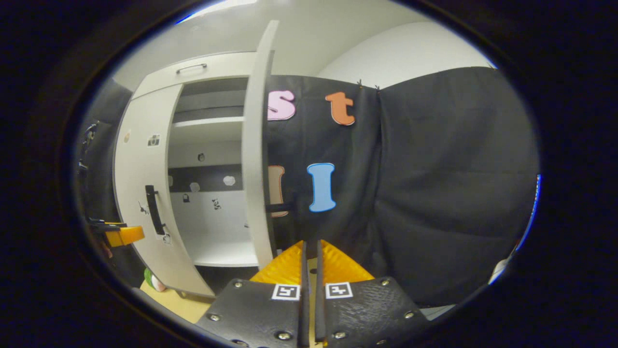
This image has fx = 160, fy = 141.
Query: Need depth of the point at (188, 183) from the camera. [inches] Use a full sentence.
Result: The estimated depth of the point at (188, 183) from the camera is 10.6 inches.
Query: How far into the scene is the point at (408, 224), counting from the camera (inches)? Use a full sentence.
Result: From the viewpoint of this photo, the point at (408, 224) is 15.9 inches away.
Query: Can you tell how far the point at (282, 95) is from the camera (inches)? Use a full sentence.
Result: The point at (282, 95) lies at roughly 17.8 inches from the camera.
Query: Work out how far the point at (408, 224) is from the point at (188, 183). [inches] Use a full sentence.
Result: The segment joining the point at (408, 224) and the point at (188, 183) has a length of 24.6 inches.
